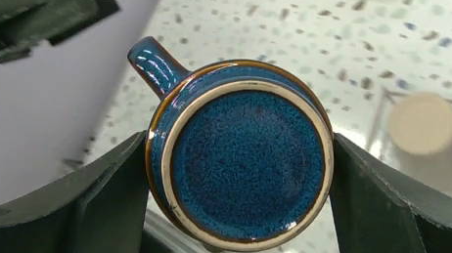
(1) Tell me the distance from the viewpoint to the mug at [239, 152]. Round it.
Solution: 11cm
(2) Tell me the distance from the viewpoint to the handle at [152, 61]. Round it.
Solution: 15cm
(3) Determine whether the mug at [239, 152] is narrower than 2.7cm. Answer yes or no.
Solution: no
